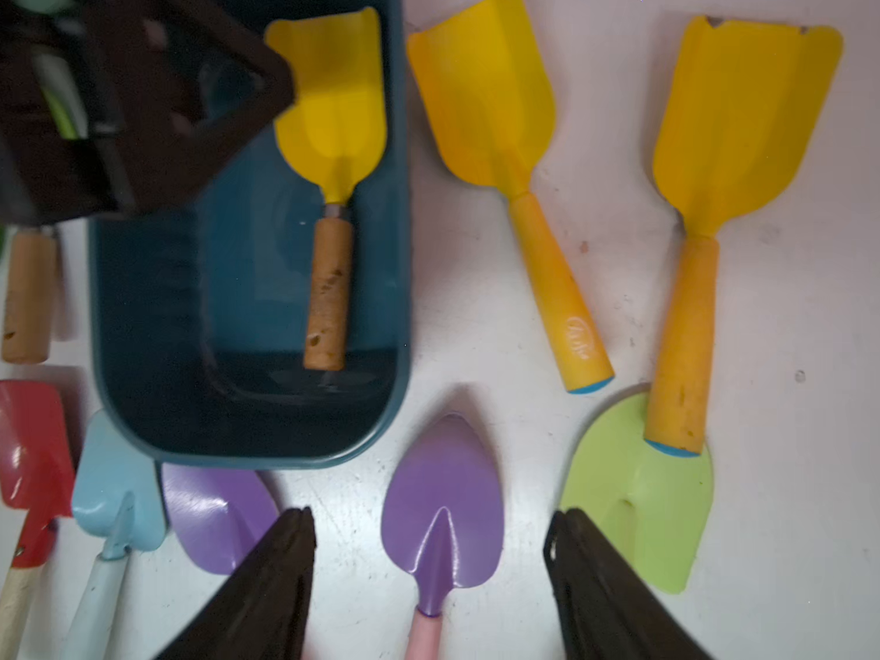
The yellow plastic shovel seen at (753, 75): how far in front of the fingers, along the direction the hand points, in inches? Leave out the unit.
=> 6
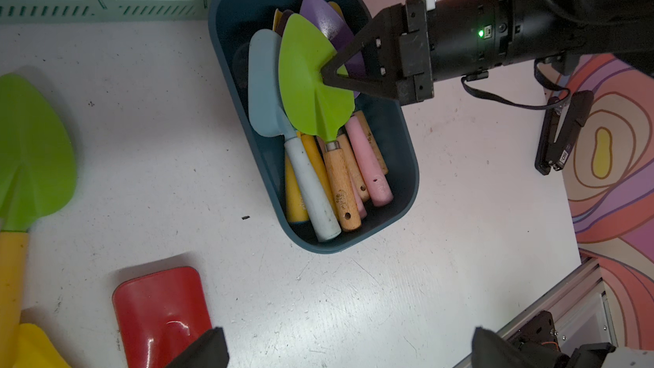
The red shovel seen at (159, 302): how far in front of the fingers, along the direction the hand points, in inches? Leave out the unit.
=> 4
